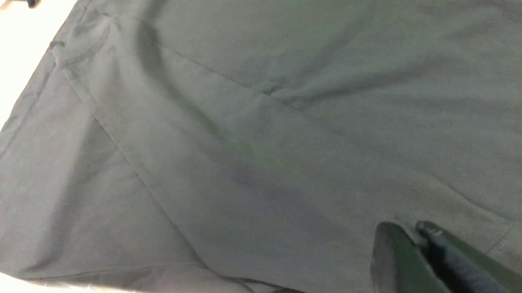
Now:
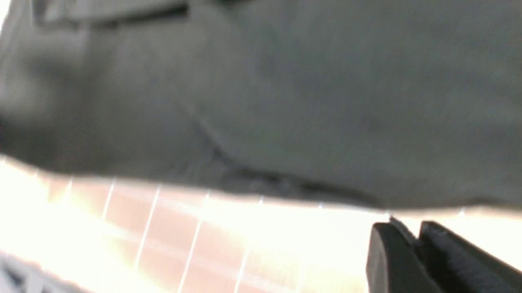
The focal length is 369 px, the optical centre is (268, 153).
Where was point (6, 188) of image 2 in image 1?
out of view
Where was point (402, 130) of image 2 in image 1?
[361, 231]
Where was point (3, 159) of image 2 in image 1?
out of view
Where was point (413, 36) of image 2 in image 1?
[365, 152]
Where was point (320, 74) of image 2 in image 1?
[290, 181]
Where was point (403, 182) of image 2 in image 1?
[365, 279]
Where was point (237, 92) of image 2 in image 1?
[216, 195]
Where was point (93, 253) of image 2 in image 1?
out of view
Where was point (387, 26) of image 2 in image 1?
[343, 144]
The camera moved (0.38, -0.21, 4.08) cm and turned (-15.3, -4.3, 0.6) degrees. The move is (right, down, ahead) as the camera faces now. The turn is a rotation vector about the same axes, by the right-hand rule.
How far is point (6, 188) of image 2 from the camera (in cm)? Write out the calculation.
Same point in image 1: out of view, so can't triangulate
Estimated depth ≈ 38.9 cm
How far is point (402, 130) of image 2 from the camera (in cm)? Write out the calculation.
Same point in image 1: (361, 231)
Lens distortion: small
Corrected for the turn = (361, 231) rotated by (15.3, 4.3, -0.6) degrees = (389, 131)
Shift in x = 389 - 402 = -13 px
Pixels from centre = 389 - 268 = 121 px
Depth = (focal length * move right - pixels from centre * move ahead) / shift = (369 * 0.38 - 121 * 4.08) / (-13) = (140.22 - 493.68) / (-13) = -353.46 / (-13) = 27.2 cm
